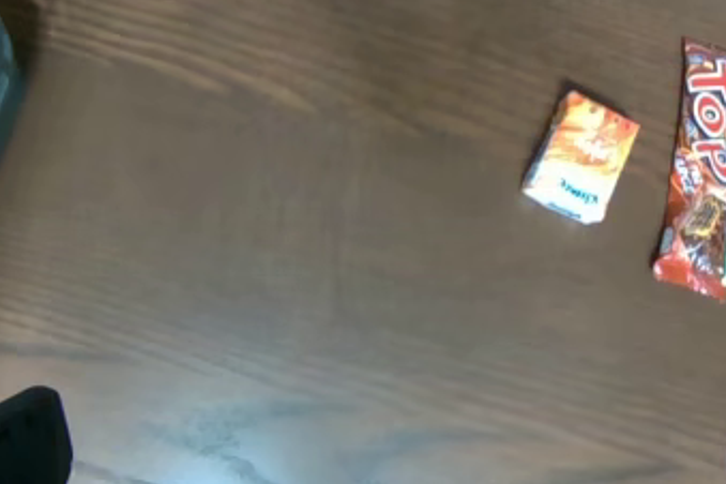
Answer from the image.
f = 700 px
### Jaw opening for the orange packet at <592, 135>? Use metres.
0.054 m.

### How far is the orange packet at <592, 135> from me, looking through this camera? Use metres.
0.460 m.

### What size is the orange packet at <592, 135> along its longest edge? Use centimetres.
7.7 cm.

